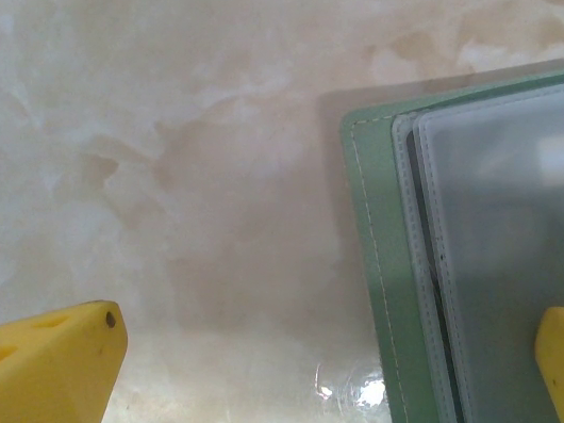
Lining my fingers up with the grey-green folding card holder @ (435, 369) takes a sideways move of 0.025 meters right.
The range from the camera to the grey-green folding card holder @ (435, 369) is 0.100 meters.
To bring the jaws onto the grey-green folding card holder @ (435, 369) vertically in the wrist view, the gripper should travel 0.014 meters down.
